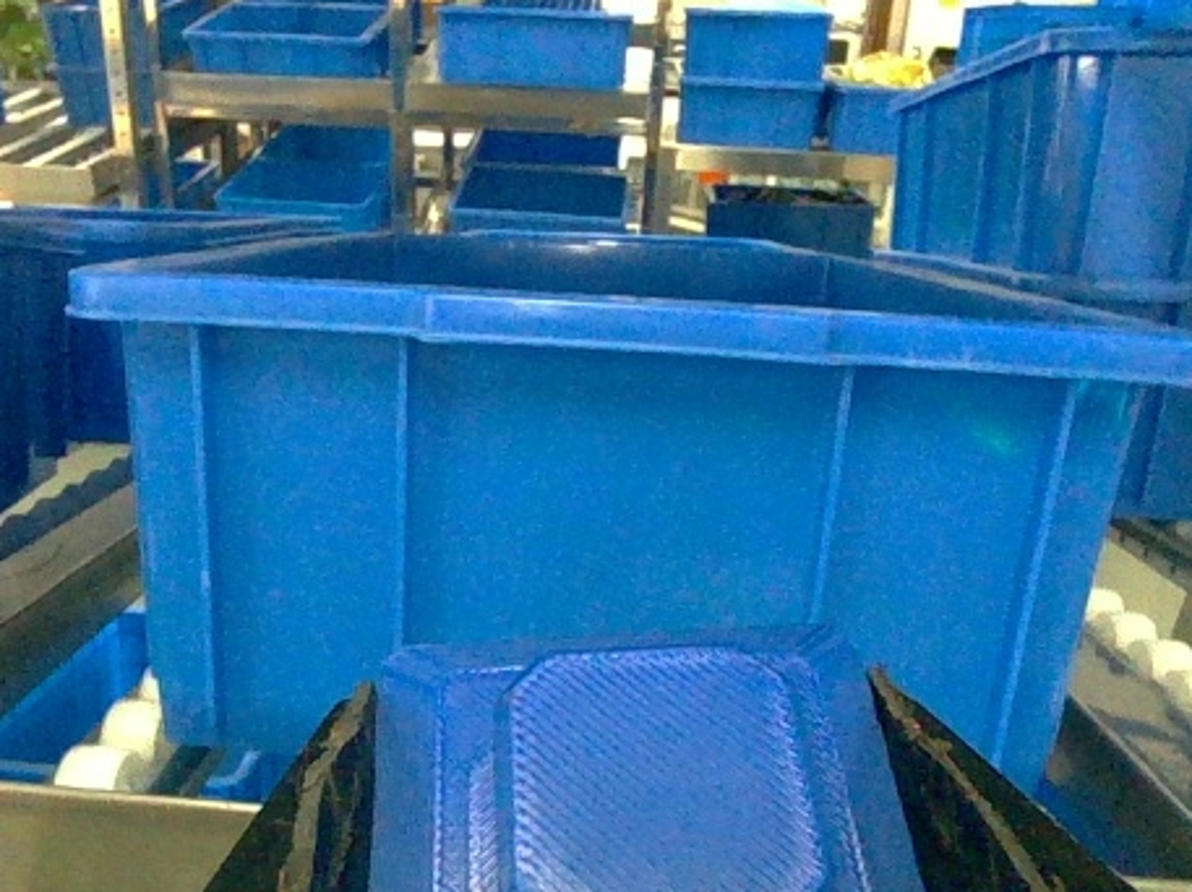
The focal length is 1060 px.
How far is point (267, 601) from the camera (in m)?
0.346
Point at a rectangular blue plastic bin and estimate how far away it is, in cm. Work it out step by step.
Position in the image: (457, 436)
Edges: (138, 478), (1104, 522)
Apparent size = √((1104 - 138)² + (522 - 478)²) = 967 px
Actual size ≈ 30.4 cm
Distance = focal length · actual size / apparent size = 1060 · 30.4 / 967 = 33.3 cm
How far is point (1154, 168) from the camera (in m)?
0.684
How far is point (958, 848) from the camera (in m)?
0.071
